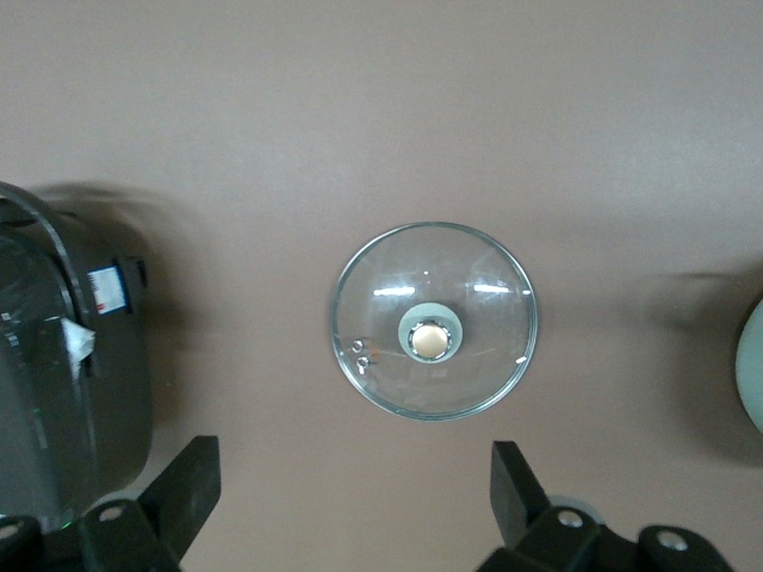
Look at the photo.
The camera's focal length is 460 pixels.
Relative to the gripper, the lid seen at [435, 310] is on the right.
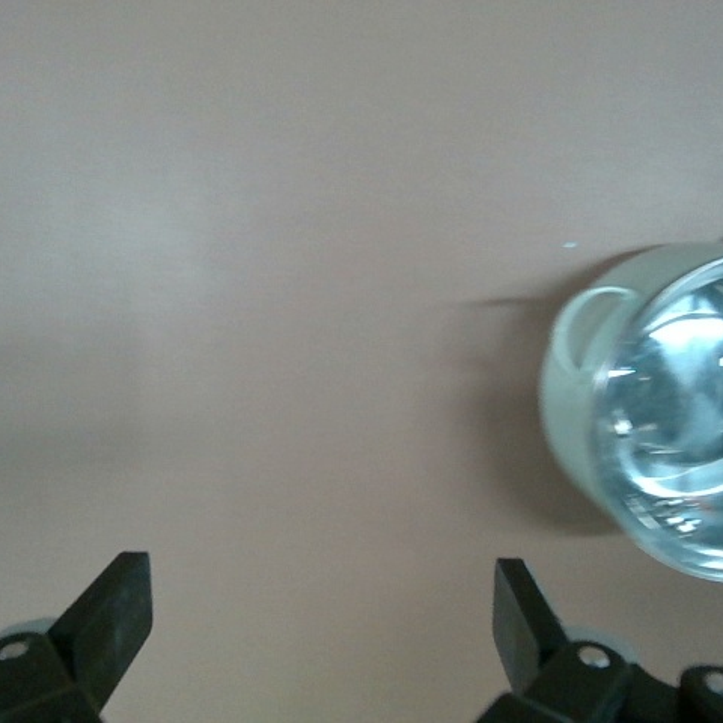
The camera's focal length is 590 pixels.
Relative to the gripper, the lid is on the right.
